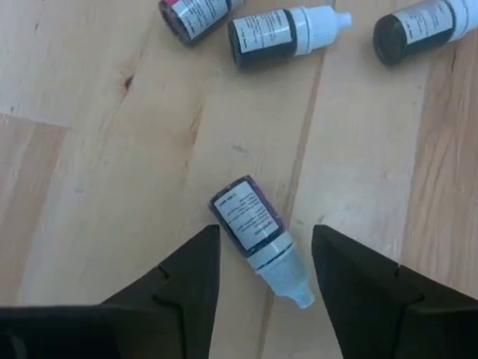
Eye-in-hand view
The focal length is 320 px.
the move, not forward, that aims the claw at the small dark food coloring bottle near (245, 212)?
left 0.7 cm, up 0.7 cm

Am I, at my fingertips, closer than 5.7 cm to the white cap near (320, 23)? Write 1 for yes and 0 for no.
0

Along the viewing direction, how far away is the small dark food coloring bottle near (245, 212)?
11.0 cm

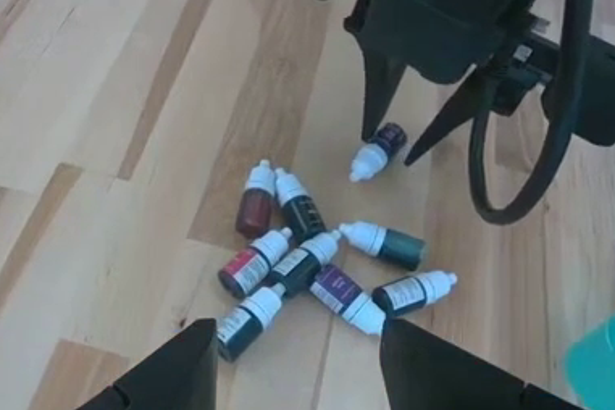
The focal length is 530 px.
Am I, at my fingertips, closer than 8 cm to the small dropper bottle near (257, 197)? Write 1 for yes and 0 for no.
0

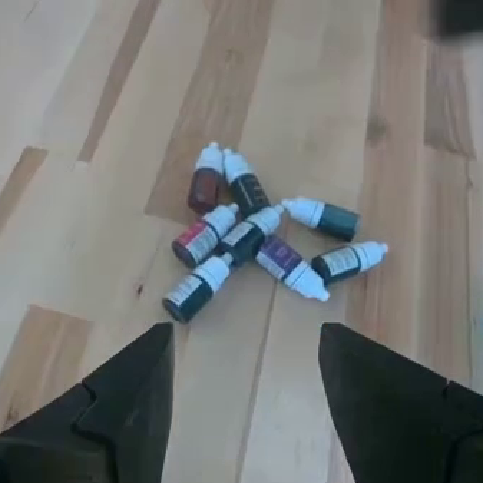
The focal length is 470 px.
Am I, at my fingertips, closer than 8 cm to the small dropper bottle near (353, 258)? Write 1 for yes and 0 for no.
0

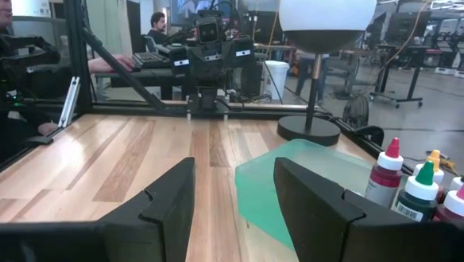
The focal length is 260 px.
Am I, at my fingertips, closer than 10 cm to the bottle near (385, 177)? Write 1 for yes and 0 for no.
0

